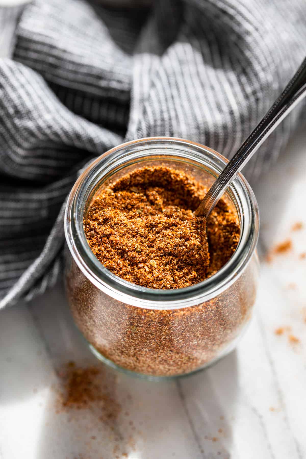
Question: Could you estimate how far the glass jar is from the camera? Don't use digits.
Answer: ten inches

Question: Give me the range from the camera to the jar base. Don't use digits.
Answer: twelve inches

Question: How far apart are the ground spice mound @ column 160, row 229 and the jar base @ column 157, row 378 in real space, point to point? Don't use digits.
Answer: three inches

Question: How far away from the viewer does the jar rim sit? Don't use digits.
Answer: nine inches

Question: How far into the scene is the ground spice mound @ column 160, row 229, counting from the camera? Don't use digits.
Answer: ten inches

